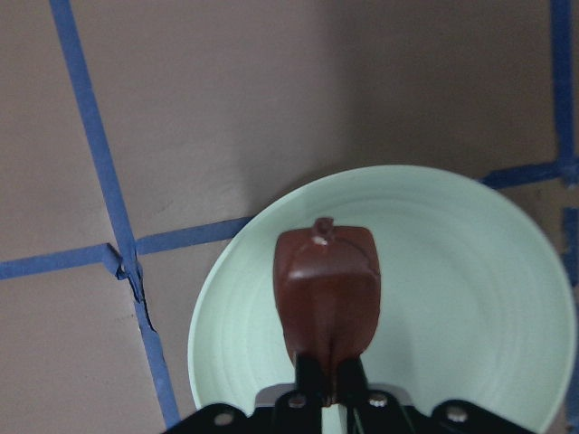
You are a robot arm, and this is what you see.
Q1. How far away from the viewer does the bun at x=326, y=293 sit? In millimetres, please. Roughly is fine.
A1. 145 millimetres

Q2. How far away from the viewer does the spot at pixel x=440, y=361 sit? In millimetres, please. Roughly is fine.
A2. 260 millimetres

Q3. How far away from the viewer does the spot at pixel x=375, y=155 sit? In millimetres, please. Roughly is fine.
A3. 248 millimetres

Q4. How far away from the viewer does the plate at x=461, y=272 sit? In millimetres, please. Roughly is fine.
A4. 247 millimetres

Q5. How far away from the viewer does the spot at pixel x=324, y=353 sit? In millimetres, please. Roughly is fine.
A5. 149 millimetres

